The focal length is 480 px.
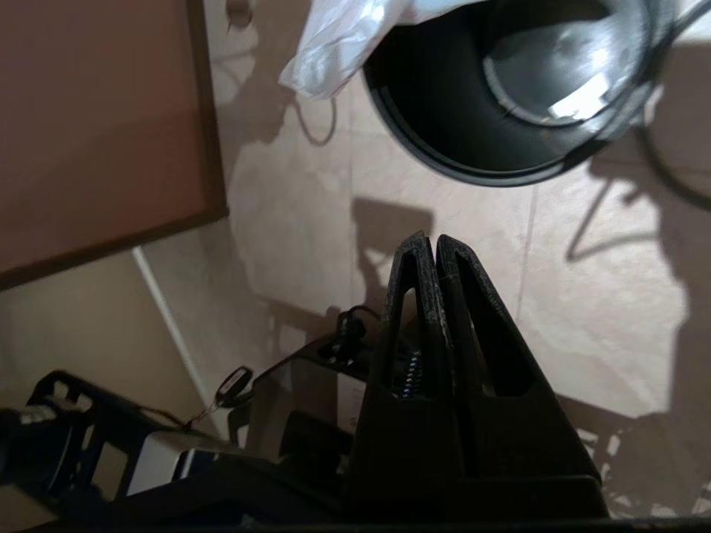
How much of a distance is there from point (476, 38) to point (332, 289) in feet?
1.649

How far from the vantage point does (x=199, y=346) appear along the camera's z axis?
1222mm

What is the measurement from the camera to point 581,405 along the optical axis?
704 millimetres

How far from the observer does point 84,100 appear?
0.741m

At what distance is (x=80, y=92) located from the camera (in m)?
0.734

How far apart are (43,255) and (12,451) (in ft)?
0.971

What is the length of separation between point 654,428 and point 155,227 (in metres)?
0.869

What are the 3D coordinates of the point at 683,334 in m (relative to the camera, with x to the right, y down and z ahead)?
(0.427, 0.088, 0.590)

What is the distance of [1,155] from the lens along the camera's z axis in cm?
67.6

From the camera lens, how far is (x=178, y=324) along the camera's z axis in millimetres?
1241

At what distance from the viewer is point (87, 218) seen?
2.577 feet

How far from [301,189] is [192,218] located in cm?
22.5

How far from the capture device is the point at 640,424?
26.00 inches

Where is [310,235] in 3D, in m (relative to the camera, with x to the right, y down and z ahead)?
(-0.083, -0.058, 0.907)

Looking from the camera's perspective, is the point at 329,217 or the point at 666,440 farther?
the point at 329,217

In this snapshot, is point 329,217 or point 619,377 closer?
point 619,377

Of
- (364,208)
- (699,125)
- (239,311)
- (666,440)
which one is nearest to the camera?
(699,125)

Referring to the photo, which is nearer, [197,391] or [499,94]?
[499,94]

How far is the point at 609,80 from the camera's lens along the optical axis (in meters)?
0.550

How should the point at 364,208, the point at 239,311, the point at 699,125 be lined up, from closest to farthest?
the point at 699,125 → the point at 364,208 → the point at 239,311

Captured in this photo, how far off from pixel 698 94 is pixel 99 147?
2.687 ft

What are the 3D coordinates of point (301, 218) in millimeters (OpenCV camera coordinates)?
(-99, -88, 907)

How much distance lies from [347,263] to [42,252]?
462mm
